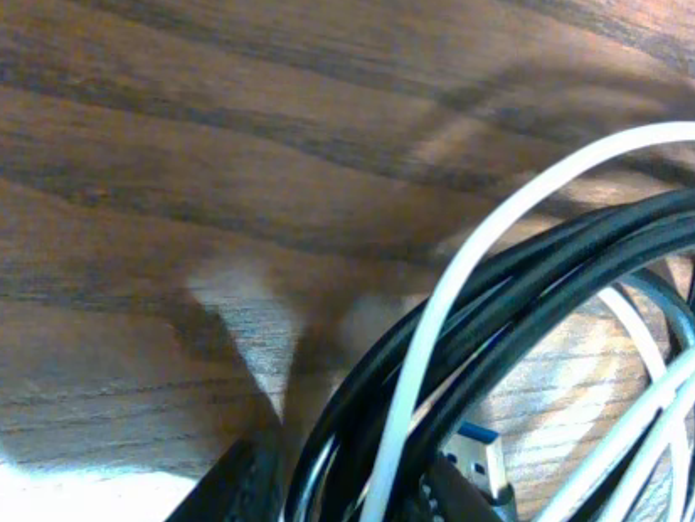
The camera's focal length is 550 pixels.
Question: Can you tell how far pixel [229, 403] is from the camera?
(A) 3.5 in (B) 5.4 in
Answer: (A)

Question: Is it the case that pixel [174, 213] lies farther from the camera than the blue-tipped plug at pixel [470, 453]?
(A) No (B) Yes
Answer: (A)

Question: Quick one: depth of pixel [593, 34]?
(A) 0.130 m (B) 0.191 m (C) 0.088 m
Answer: (C)

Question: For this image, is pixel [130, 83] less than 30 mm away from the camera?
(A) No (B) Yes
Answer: (A)

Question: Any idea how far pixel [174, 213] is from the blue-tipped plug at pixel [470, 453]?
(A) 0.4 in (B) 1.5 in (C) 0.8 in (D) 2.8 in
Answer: (D)

